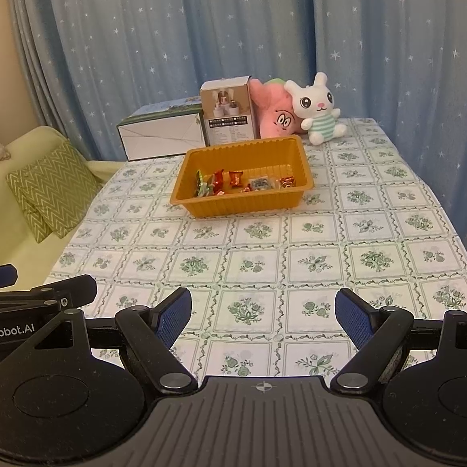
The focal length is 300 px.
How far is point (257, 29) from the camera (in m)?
0.880
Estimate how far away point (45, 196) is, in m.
1.138
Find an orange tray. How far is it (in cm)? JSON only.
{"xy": [272, 157], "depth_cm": 70.8}
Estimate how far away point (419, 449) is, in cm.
3.5
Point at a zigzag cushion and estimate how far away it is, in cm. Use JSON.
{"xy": [61, 187], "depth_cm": 120.5}
